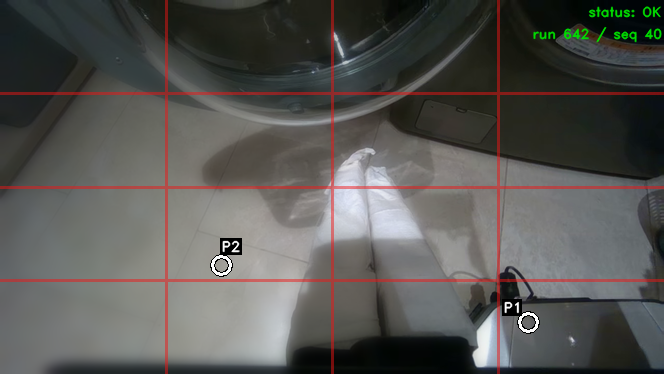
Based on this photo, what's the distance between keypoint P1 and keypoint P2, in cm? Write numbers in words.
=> sixty centimetres
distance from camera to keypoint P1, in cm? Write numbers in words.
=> forty-seven centimetres
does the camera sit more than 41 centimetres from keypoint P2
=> yes
